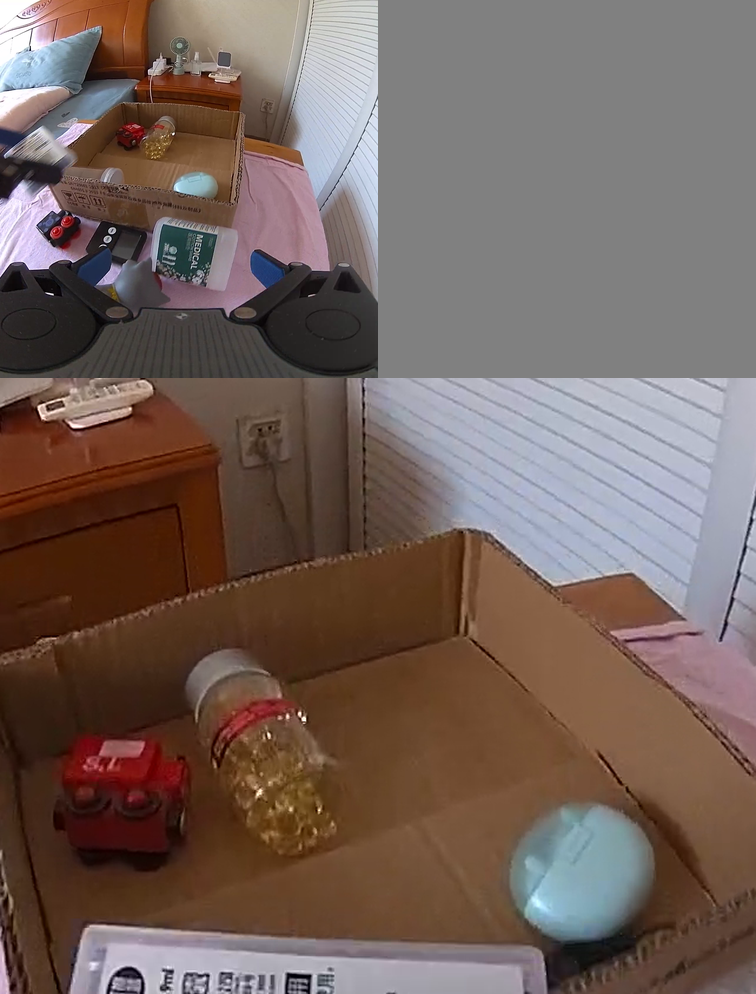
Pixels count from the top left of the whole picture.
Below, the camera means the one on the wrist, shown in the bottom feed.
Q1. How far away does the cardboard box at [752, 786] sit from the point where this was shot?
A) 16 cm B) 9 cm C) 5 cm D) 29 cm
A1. D)

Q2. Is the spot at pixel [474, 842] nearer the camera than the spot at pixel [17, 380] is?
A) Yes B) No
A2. A)

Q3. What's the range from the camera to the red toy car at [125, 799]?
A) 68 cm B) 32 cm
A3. B)

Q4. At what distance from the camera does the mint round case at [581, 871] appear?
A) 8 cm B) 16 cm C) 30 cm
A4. C)

